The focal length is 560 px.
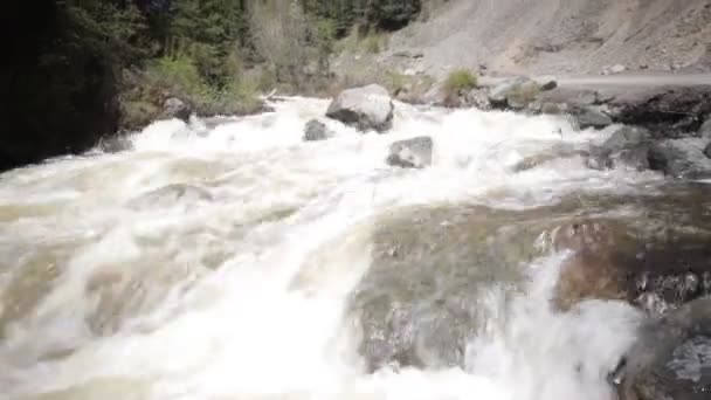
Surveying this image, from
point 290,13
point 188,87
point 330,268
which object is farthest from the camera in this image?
point 290,13

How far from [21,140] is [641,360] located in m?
11.2

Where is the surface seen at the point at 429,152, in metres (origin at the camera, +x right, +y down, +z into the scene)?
(1.28, -0.82, 9.72)

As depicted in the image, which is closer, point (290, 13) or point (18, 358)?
point (18, 358)

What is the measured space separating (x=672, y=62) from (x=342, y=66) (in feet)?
60.5

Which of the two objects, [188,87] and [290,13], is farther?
[290,13]

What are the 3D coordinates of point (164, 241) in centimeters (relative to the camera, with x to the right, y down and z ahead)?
(-224, 49, 659)

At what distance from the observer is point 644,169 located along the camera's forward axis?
789cm

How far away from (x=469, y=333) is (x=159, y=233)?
4049 millimetres

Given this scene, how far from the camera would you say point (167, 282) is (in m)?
5.84

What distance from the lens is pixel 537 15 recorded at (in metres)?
24.9

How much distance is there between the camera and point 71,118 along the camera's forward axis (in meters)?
11.5

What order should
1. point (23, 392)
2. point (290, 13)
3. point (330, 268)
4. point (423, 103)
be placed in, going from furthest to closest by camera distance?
1. point (290, 13)
2. point (423, 103)
3. point (330, 268)
4. point (23, 392)

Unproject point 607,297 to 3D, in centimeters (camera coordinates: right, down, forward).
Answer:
(195, 76, 436)

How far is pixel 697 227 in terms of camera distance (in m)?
5.13

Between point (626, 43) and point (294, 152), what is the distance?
1226 centimetres

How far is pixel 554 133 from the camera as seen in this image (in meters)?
10.9

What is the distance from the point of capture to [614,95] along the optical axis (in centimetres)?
1217

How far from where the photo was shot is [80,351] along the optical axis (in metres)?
5.23

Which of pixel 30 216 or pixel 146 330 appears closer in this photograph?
pixel 146 330

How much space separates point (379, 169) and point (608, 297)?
5.57 metres

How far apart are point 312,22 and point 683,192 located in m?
20.6

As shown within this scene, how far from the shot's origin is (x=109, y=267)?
19.6ft
